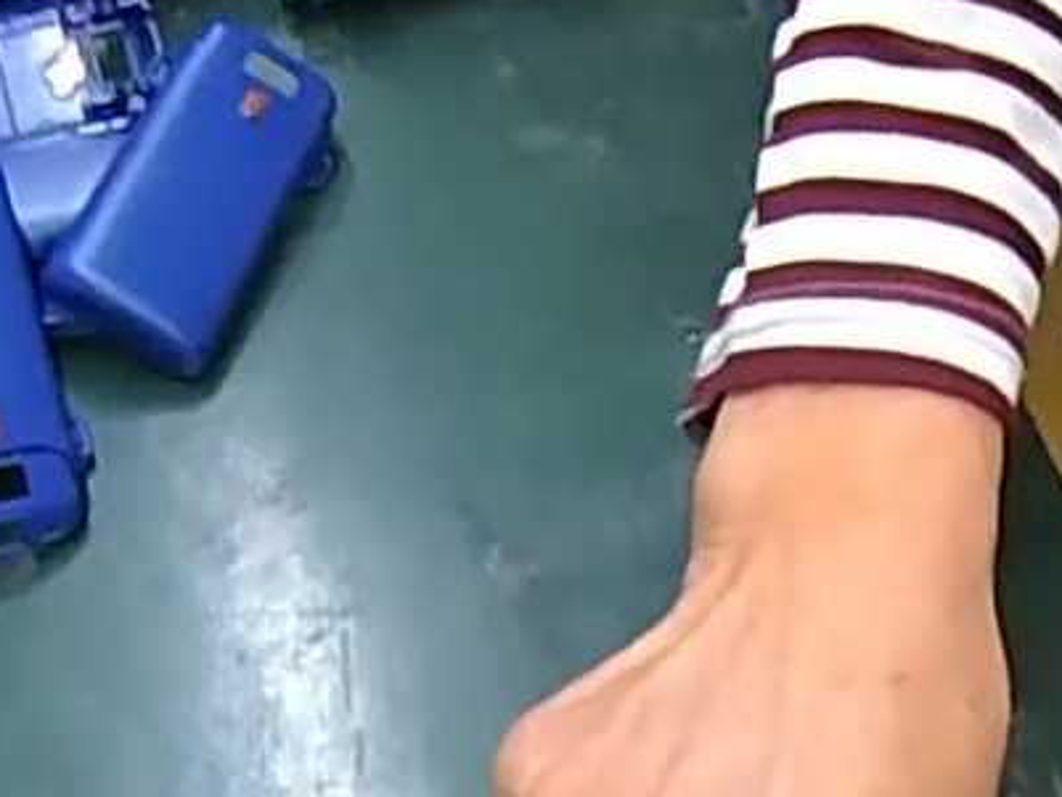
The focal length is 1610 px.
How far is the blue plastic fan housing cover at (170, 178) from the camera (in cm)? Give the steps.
Edges: (296, 55), (111, 336)
Real size ≈ 8.3 cm
Size in pixels = sqrt((296 - 111)^2 + (336 - 55)^2) = 336 px
Depth = focal length * real size / size in pixels = 1610 * 8.3 / 336 = 39.8 cm
